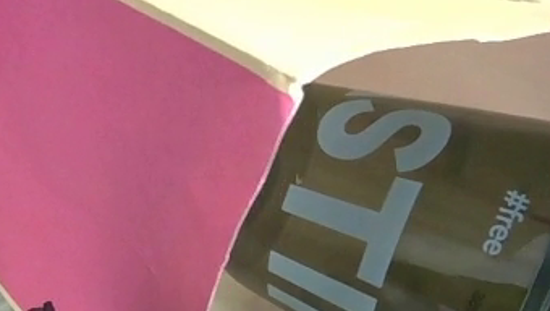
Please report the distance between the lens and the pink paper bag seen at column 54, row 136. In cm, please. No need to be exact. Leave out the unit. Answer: 14
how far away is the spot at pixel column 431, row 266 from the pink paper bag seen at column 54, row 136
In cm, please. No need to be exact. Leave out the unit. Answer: 9
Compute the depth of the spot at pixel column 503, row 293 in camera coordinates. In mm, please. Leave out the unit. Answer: 162
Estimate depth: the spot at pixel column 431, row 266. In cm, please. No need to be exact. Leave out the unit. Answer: 17
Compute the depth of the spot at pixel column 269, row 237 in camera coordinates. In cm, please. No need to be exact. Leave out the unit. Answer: 19
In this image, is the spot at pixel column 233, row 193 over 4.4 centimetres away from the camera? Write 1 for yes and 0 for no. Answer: 1
